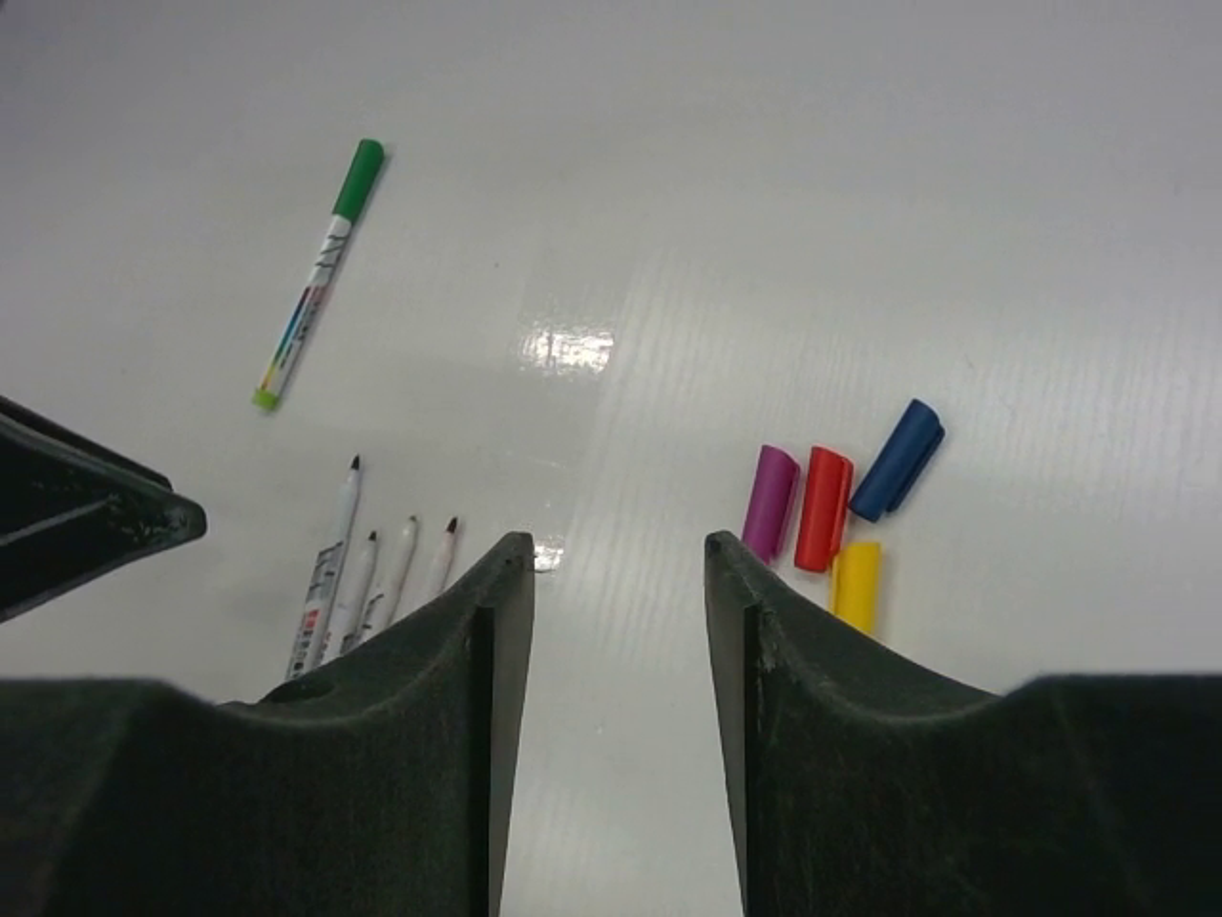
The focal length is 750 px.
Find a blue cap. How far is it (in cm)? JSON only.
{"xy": [913, 440], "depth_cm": 24.1}
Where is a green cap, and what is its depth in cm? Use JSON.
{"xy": [367, 163], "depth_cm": 36.7}
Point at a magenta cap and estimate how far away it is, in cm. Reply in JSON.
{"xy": [774, 488], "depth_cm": 25.4}
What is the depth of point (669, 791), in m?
0.25
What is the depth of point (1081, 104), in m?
0.26
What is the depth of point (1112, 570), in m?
0.22
